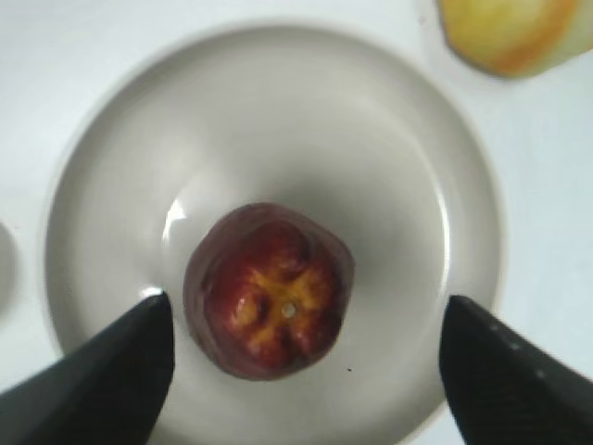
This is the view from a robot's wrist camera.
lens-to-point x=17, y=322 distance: 0.252 m
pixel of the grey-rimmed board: no grey-rimmed board in view
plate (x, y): x=399, y=166
